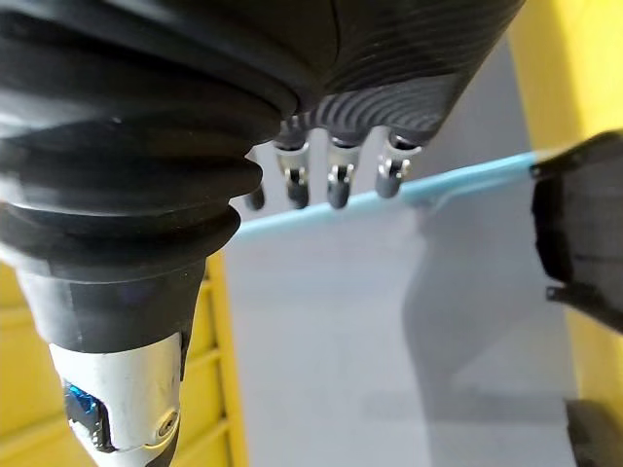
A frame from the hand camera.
Which has the larger depth value, pixel (108,431) or pixel (470,401)?
Pixel (470,401)

depth of pixel (289,70)
(Unit: m)
About 0.060 m

Which is more close to camera, pixel (352,100) or pixel (233,121)?
Pixel (233,121)

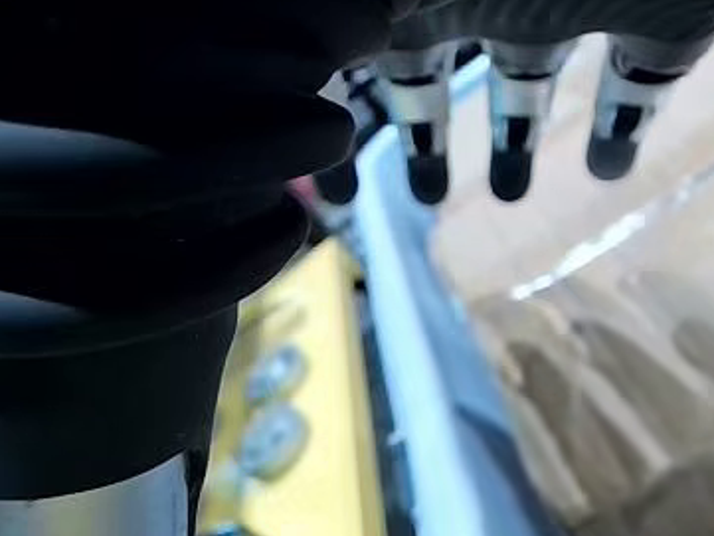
Which has the larger depth value, pixel (297,234) or pixel (507,107)?
Pixel (507,107)

depth of pixel (509,155)
(Unit: m)
About 0.140 m

Which is more close to camera, pixel (535,358) or pixel (293,446)?
Pixel (535,358)

